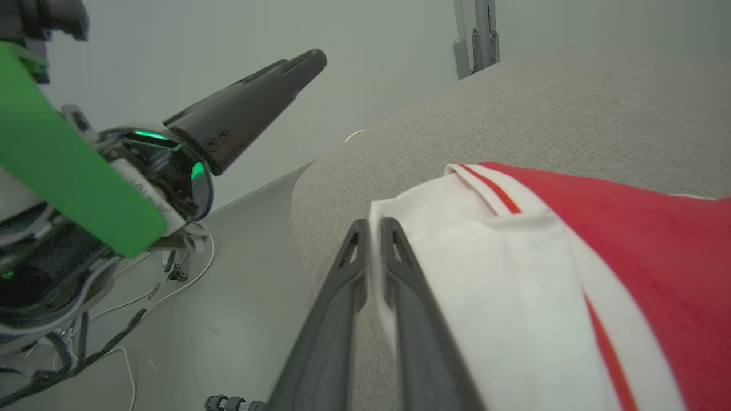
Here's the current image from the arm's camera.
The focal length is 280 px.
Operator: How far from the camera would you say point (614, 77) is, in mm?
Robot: About 316 mm
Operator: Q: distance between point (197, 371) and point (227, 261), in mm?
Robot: About 300 mm
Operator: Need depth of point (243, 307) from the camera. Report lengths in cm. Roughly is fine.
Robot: About 66 cm
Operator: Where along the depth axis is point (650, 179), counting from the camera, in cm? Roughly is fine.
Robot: About 20 cm
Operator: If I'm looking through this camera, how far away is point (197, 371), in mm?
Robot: About 572 mm
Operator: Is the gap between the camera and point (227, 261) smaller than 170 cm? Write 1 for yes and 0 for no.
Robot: 1
